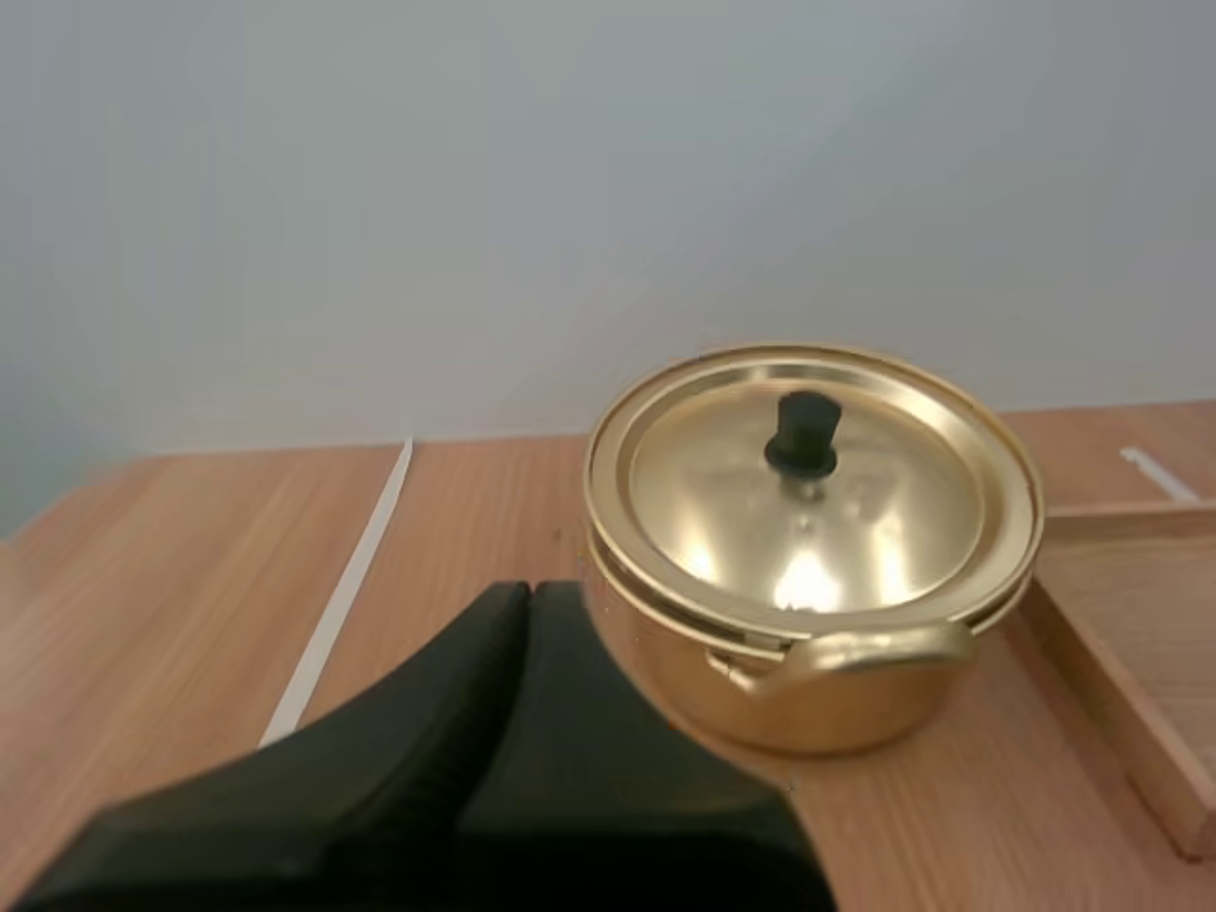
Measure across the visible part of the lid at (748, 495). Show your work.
Real size ≈ 16.8 cm
Edges: (590, 514), (1030, 463)
Apparent size = √((1030 − 590)² + (514 − 463)²) = 443 px
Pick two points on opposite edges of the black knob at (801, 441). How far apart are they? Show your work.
Real size ≈ 3.2 cm
Edges: (798, 477), (807, 392)
Apparent size = √((807 − 798)² + (477 − 392)²) = 85 px
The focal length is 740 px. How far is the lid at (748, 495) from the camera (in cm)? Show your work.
Depth = focal length × real size ÷ apparent size = 740 × 16.8 ÷ 443 = 28.1 cm
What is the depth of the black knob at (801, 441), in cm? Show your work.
Depth = focal length × real size ÷ apparent size = 740 × 3.2 ÷ 85 = 27.9 cm
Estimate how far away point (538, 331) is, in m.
0.471
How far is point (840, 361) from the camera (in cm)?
33.6
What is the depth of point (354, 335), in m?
0.471
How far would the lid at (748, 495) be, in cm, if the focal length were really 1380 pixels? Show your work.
Depth = focal length × real size ÷ apparent size = 1380 × 16.8 ÷ 443 = 52.3 cm
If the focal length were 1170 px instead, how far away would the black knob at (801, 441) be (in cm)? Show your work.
Depth = focal length × real size ÷ apparent size = 1170 × 3.2 ÷ 85 = 44.0 cm
